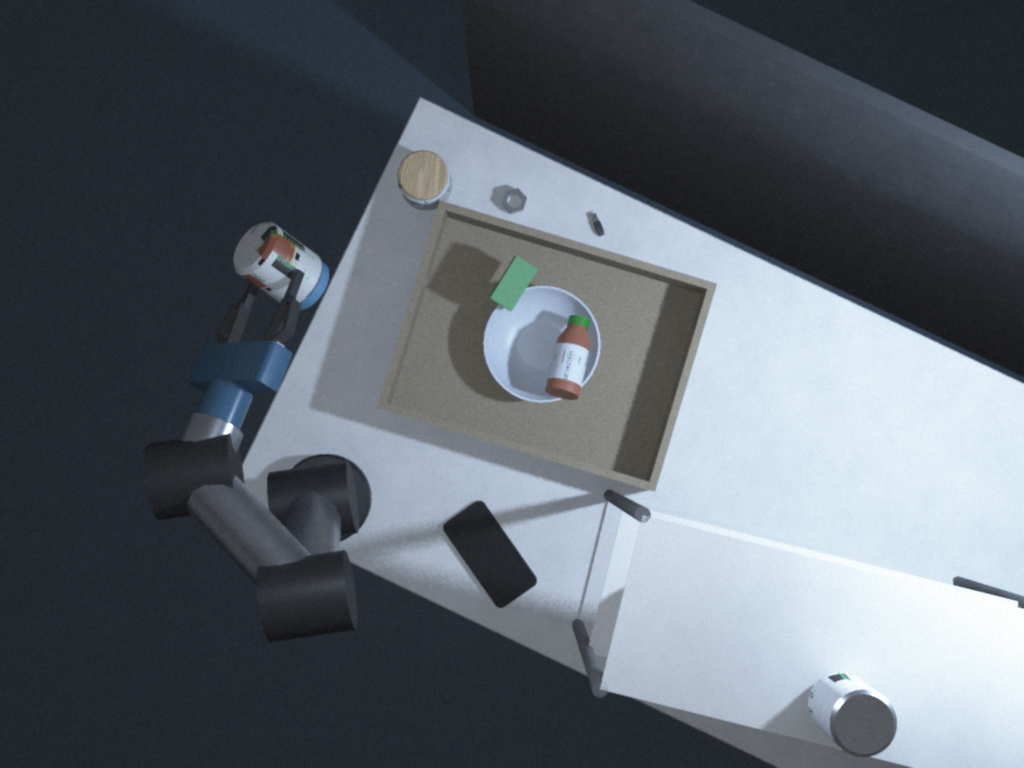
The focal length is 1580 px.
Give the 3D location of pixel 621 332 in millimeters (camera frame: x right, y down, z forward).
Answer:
(156, -73, 2254)

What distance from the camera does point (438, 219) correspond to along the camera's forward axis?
7.177 feet

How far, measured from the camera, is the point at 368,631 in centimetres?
308.0

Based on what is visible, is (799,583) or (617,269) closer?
(799,583)

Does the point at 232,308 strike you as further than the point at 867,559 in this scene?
No

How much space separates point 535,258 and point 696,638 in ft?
2.490

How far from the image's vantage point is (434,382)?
7.388 ft

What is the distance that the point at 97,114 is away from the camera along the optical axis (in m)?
3.116

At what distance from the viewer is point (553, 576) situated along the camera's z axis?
7.365 feet

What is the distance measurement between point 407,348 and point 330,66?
1060mm

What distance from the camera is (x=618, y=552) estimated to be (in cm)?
195.5

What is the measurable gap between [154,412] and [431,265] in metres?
1.064

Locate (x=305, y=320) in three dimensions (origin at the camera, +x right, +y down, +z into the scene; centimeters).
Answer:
(-40.5, -12.4, 310.2)

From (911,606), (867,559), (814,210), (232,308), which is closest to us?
(911,606)

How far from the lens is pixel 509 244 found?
225.9cm

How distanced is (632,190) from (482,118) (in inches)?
12.83

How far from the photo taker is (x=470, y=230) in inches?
88.95

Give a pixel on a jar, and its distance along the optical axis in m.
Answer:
[278,264], 2.043 m
